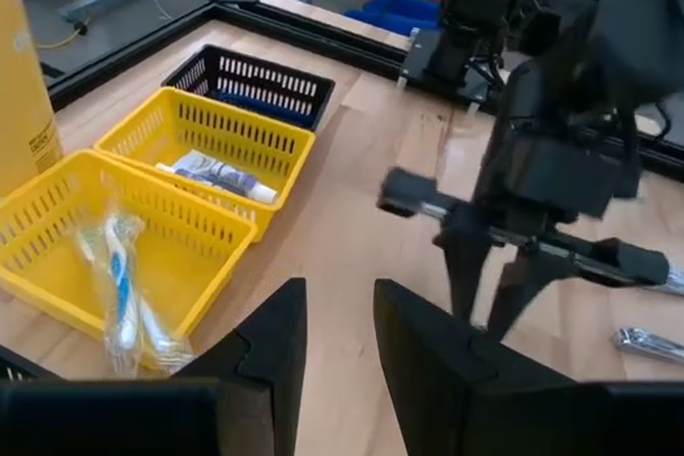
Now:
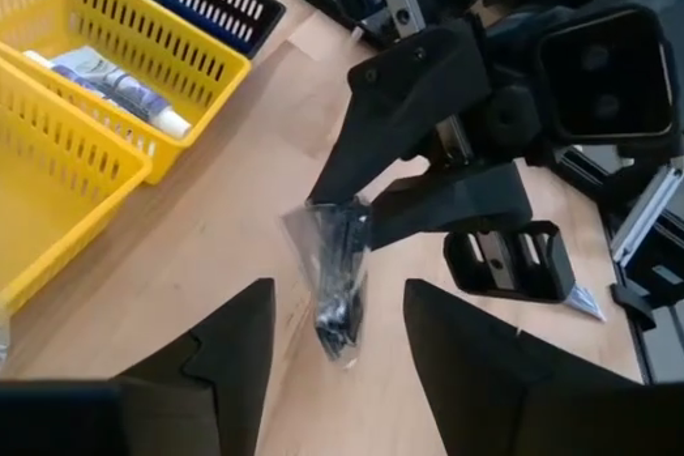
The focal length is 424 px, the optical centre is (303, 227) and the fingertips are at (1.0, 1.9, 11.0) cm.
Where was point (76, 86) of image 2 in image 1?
[193, 181]
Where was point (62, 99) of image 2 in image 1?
[187, 193]
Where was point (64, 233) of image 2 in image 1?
[206, 285]
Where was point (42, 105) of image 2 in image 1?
[176, 200]
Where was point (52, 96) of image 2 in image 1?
[181, 192]
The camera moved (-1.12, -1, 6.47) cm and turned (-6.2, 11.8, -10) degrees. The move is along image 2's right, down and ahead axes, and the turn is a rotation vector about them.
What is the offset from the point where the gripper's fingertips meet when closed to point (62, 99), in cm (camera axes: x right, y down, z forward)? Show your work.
Match in image 1: (187, 193)
Lens distortion: small, but there's too little parallax to triangulate reliably
Depth by eye ~ 21.3 cm
Right of the camera ~ -12.3 cm
Down from the camera ~ -6.5 cm
Offset = (right, down, depth) - fingertips = (-12.3, -6.5, 21.3) - (1.0, 1.9, 11.0) = (-13.3, -8.4, 10.3) cm
Between the fingers? no
